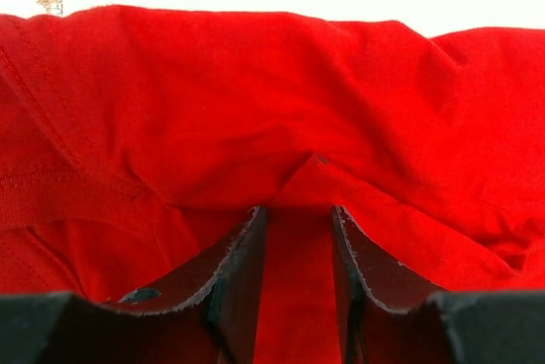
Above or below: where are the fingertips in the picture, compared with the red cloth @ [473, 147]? Below
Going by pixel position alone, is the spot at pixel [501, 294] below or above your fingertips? Below
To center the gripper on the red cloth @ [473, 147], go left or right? Right
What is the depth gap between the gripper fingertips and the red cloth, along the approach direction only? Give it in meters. 0.037 m
